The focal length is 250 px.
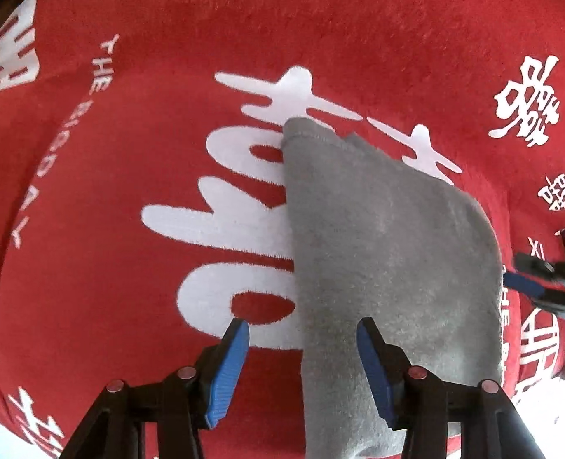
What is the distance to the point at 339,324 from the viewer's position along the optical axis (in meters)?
0.143

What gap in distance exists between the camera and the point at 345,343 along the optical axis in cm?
13.9

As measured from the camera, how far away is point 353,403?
0.405 feet

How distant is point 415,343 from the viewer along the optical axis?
0.148 meters

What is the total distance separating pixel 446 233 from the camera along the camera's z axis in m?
0.198

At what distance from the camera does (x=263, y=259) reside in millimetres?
190

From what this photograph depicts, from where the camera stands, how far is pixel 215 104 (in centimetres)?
24.3

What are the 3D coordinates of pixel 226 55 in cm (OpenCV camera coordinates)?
(-7.0, -21.0, 24.6)

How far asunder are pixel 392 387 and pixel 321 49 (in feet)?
1.026

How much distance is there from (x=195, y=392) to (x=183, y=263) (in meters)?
0.121

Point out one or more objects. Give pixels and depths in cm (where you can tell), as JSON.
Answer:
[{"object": "red plush blanket", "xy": [342, 38]}, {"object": "grey cloth", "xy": [383, 244], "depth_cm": 17.1}]

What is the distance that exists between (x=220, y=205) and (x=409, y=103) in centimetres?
28.3

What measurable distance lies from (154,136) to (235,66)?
133mm

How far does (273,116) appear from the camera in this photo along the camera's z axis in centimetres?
25.4

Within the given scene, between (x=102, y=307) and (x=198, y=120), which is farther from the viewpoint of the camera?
(x=198, y=120)

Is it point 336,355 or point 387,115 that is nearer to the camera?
point 336,355

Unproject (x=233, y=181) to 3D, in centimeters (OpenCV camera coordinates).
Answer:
(-4.2, -4.1, 21.0)

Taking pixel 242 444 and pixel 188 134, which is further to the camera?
pixel 188 134
